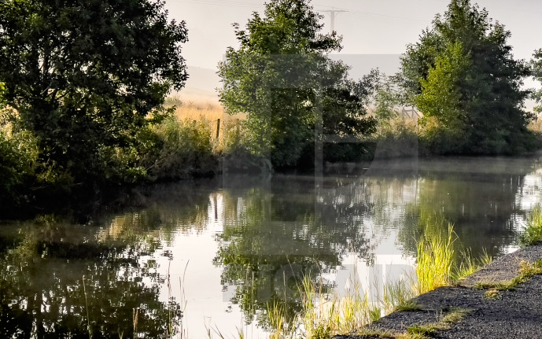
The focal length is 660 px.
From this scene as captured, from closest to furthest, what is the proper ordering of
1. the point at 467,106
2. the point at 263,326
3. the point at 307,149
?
1. the point at 263,326
2. the point at 307,149
3. the point at 467,106

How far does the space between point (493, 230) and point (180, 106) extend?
2510 cm

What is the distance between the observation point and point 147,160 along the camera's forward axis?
2364 cm

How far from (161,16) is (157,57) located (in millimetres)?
1394

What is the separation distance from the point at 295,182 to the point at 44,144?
9.16 metres

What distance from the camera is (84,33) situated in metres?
19.3

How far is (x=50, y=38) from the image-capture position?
1935cm

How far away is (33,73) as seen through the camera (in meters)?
19.5

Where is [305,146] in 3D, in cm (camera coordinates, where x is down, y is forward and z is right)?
(-103, 2961, 157)

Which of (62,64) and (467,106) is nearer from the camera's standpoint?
(62,64)

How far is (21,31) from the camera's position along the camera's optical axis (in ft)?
61.6

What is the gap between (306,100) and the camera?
2903 cm

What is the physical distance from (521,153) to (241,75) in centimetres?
2298

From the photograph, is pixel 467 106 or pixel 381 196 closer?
pixel 381 196

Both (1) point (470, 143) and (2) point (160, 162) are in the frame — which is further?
(1) point (470, 143)

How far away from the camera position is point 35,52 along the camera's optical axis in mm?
19391

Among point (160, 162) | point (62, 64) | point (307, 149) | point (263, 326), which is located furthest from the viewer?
point (307, 149)

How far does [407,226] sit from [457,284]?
23.1 feet

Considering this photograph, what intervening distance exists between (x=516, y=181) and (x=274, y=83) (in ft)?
34.7

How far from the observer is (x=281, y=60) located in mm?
27785

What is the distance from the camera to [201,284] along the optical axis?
10041 millimetres

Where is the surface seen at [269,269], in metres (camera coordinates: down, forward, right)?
(1.64, 10.90, -0.02)

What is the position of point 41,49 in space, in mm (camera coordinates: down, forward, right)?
(-3479, 19486, -6639)
